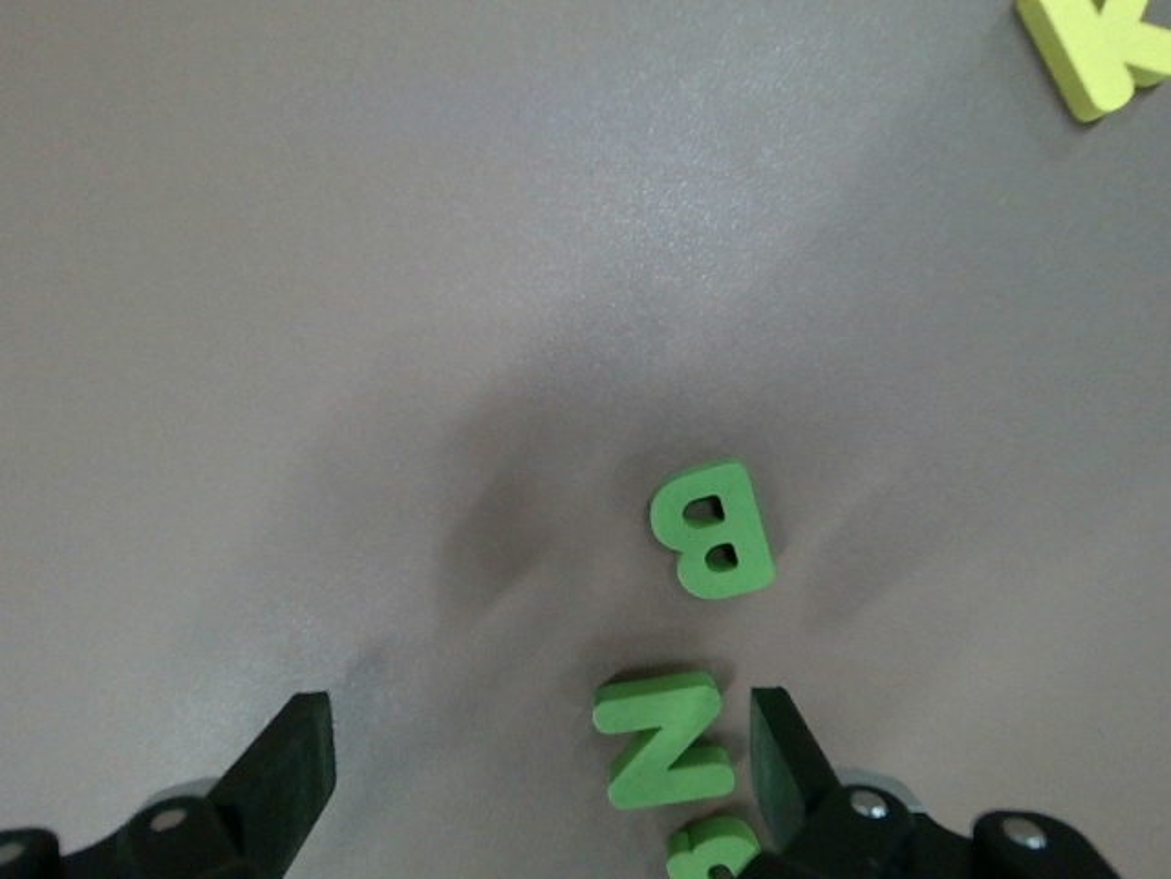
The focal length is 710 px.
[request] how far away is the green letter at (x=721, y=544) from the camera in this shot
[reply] 17.3 cm.
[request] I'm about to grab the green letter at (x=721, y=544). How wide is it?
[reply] 2.3 cm.
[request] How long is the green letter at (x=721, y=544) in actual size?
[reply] 3.2 cm.
